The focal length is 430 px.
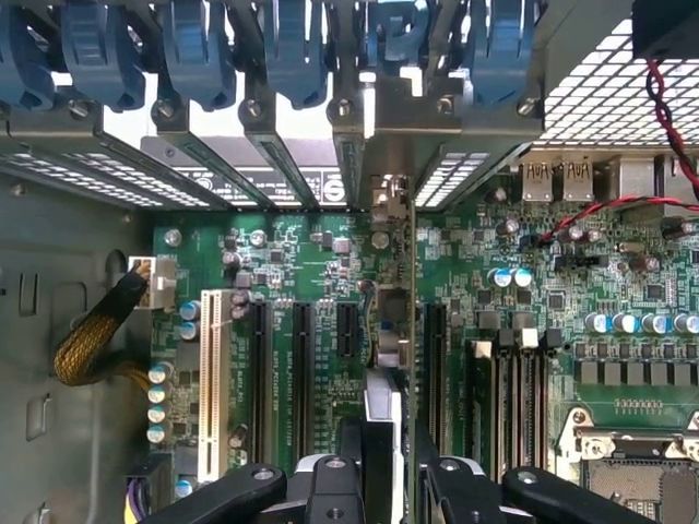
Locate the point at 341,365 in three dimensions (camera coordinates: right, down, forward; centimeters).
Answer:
(-0.3, 4.7, 20.5)

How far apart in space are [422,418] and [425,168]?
12.4 centimetres

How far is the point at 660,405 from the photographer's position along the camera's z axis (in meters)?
0.199

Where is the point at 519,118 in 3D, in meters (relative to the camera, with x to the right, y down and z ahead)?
(0.038, -0.033, 0.096)

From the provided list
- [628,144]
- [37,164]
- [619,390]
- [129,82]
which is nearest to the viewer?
[129,82]

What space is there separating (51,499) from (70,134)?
5.26 inches

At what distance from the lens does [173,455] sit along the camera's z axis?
20.2 centimetres

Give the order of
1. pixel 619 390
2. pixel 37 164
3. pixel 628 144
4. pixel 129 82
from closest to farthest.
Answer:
1. pixel 129 82
2. pixel 37 164
3. pixel 628 144
4. pixel 619 390

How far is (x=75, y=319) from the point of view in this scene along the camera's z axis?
16.6cm

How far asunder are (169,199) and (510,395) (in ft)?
0.572

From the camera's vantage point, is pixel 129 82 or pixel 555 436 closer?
pixel 129 82

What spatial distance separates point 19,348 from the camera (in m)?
0.139

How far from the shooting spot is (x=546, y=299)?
203 mm

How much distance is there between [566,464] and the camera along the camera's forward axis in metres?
0.198

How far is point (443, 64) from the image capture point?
96 mm

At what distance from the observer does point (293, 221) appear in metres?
0.208

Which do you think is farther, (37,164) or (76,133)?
(37,164)

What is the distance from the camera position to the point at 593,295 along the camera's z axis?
20.2 cm

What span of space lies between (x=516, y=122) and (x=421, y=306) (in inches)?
4.71

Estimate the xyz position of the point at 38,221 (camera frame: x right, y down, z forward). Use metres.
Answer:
(-0.106, -0.016, 0.146)

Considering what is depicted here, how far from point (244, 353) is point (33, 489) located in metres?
0.090

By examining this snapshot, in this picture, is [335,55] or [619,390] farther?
[619,390]

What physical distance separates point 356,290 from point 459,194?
2.68 inches
